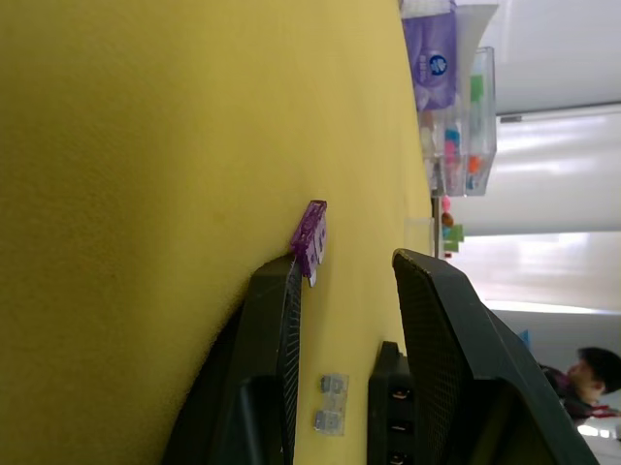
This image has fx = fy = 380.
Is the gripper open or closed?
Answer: Open
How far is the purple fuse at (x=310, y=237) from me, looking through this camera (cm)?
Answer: 10.0 centimeters
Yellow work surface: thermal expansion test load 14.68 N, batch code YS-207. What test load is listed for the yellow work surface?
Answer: 14.68 N
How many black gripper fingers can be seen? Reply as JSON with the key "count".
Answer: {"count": 2}
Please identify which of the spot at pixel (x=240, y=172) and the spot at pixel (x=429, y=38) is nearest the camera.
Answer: the spot at pixel (x=240, y=172)
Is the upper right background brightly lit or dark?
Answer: Brightly lit
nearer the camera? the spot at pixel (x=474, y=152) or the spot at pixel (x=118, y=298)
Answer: the spot at pixel (x=118, y=298)
